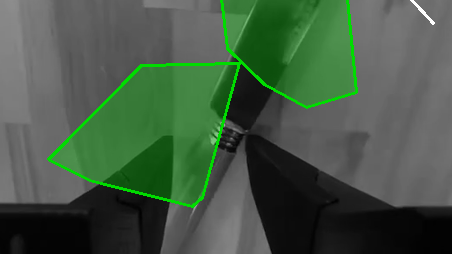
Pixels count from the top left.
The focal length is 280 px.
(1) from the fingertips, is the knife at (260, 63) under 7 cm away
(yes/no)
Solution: Yes
